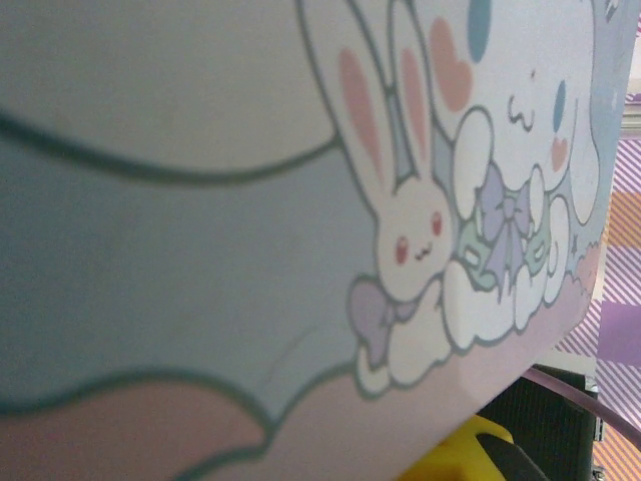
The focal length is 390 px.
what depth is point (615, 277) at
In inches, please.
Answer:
Around 24 inches.
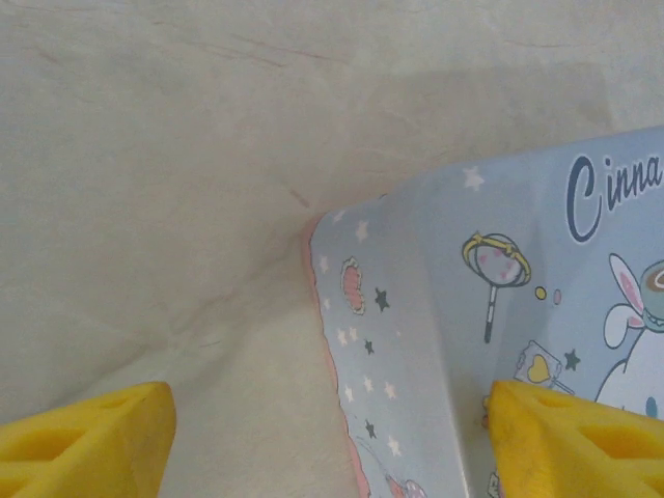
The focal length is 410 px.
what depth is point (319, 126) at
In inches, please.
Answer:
Around 6 inches.
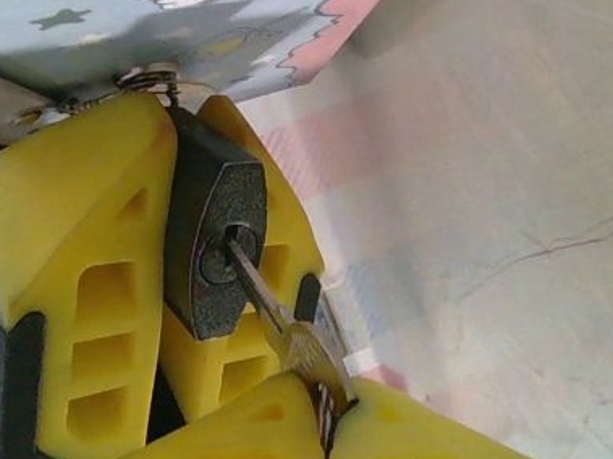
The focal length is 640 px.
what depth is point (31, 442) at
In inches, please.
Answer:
Around 4 inches.
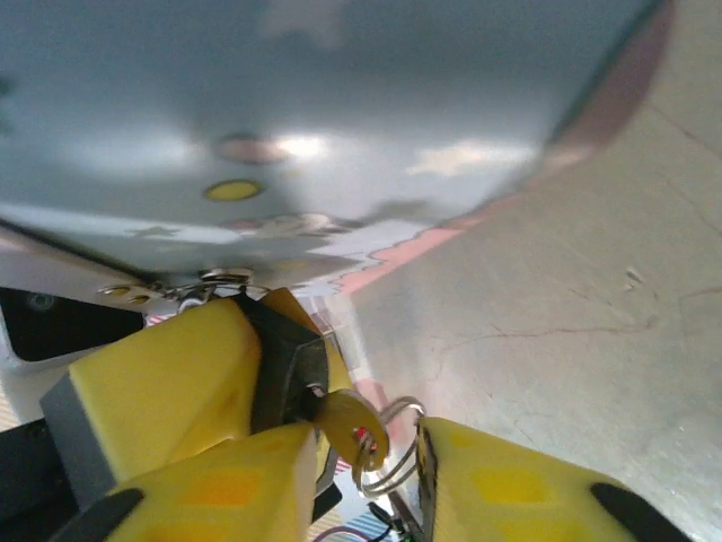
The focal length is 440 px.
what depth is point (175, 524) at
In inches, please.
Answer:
Around 2 inches.
